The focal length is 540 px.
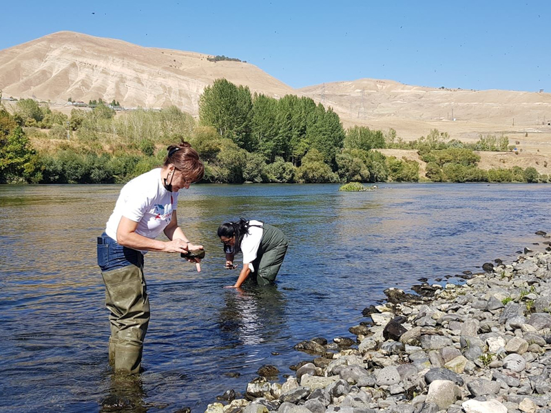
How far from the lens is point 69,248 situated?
16.9 m

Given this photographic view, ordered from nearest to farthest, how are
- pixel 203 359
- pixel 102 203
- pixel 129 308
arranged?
1. pixel 129 308
2. pixel 203 359
3. pixel 102 203

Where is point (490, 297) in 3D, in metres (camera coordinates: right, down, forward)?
(3.70, 1.57, 9.23)

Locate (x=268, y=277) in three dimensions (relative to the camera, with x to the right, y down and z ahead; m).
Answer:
(-0.16, 1.54, 11.55)

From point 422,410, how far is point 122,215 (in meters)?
3.50

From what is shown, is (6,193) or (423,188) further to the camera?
(423,188)

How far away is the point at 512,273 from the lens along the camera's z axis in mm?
13023

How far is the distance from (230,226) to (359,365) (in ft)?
13.1

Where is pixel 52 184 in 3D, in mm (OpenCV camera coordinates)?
(-26593, -2589, 64000)

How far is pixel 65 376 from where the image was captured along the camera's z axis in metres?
6.73

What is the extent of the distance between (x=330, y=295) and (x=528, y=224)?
62.3 ft

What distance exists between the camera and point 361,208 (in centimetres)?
3459

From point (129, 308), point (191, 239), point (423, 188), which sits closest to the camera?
point (129, 308)

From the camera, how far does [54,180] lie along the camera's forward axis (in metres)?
67.0

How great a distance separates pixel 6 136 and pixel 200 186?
24352 millimetres

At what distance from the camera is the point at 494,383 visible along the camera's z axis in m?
5.39

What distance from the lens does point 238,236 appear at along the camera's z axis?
10.3 meters

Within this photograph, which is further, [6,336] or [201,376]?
[6,336]

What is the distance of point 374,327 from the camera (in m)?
8.85

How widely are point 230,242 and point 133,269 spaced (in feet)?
14.3

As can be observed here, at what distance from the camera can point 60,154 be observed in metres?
68.1

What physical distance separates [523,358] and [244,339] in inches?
159

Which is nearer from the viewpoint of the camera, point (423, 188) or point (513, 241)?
point (513, 241)
